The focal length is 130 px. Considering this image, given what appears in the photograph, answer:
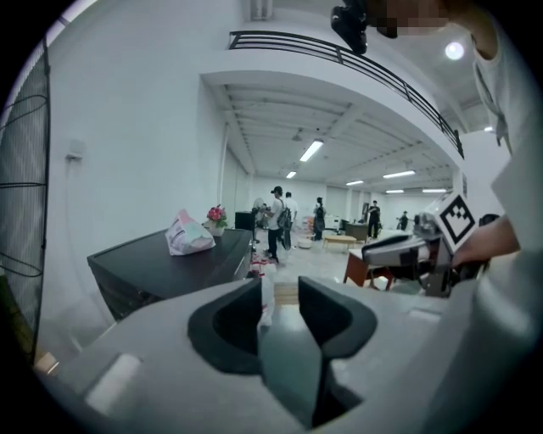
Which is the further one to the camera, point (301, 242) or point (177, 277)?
point (301, 242)

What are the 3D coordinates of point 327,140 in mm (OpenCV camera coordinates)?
(1106, -1610, 2389)

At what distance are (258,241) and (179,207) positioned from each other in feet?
9.583

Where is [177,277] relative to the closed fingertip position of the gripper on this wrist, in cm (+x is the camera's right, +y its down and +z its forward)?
(-24.0, 9.5, 13.3)

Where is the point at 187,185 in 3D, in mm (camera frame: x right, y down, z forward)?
(-890, -306, 1122)

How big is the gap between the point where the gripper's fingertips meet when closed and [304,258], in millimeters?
2919

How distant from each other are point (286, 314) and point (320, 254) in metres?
2.340

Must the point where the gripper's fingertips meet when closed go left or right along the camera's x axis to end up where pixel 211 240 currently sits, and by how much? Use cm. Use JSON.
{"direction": "left", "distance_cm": 22.6}

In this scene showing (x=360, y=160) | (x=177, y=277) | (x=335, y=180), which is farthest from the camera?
(x=335, y=180)

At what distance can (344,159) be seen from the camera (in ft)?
11.335

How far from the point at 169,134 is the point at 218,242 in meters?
0.997

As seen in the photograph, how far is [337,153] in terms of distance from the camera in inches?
124.13

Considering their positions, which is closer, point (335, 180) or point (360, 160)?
point (360, 160)

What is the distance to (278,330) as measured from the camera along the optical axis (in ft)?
2.721

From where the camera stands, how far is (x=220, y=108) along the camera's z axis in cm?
149.5

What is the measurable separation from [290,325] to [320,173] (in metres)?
4.494

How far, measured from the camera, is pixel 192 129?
3.347ft

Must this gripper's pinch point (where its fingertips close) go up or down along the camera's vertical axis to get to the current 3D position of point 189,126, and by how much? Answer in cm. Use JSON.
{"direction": "up", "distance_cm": 92.9}

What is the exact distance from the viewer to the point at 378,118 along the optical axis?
1401mm

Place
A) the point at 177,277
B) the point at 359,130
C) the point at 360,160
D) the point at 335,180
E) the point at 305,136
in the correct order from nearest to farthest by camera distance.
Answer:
the point at 177,277, the point at 359,130, the point at 305,136, the point at 360,160, the point at 335,180

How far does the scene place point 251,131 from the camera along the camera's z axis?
98.95 inches

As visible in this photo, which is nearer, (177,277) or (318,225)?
(177,277)

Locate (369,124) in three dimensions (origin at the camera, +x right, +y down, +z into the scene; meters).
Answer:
(1.636, -1.590, 1.629)

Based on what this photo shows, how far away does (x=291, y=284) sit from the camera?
5.673 feet

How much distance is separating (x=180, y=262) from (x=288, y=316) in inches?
44.39

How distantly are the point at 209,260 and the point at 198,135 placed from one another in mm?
1481

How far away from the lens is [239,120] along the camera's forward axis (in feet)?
6.864
